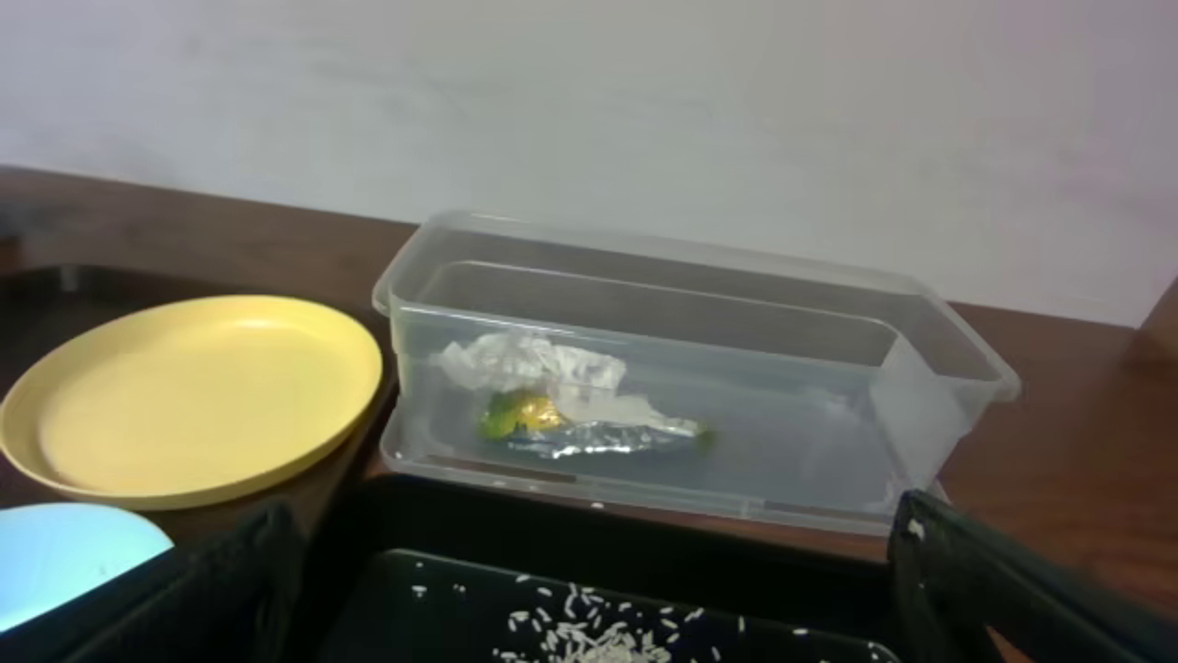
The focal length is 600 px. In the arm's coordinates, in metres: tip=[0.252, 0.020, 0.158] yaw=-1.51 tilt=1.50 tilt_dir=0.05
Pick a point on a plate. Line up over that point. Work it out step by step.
Plate: at (194, 402)
Spot straight below the gripper: below the image
Gap right in the image ≈ -0.214 m
Gap up in the image ≈ 0.213 m
Image right, in the arm's axes = (cos(yaw), sin(yaw)) = (cos(-1.51), sin(-1.51)) = (0.061, -0.998)
Image up, in the arm's axes = (-sin(yaw), cos(yaw)) = (0.998, 0.061)
Move = gap right × image right + gap up × image up = -0.214 × (0.061, -0.998) + 0.213 × (0.998, 0.061) = (0.200, 0.227) m
Target = tip + move = (0.252, 0.020) + (0.200, 0.227) = (0.452, 0.247) m
Distance to move = √(0.200² + 0.227²) = 0.303 m
Lined up before moving (within 0.02 m)? 0.303 ≥ 0.02, so no
